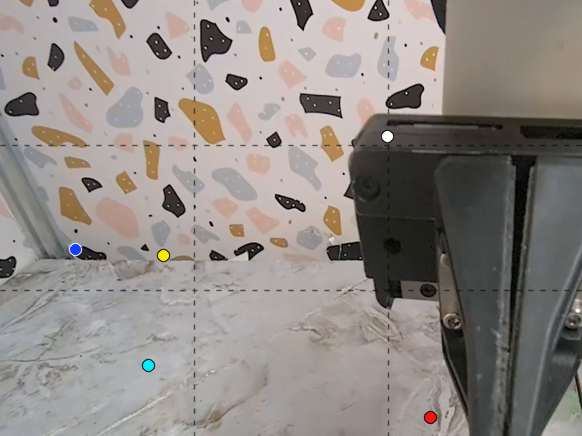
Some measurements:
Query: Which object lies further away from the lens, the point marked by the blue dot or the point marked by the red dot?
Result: I'd go with the point marked by the blue dot.
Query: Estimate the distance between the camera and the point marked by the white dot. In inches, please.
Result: I'd say 6 in.
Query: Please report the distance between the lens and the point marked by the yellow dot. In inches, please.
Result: Somewhere near 34 in.
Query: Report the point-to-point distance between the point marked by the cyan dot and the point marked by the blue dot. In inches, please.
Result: Best guess: 15 in.
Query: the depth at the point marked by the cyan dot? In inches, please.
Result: It's about 22 in away.
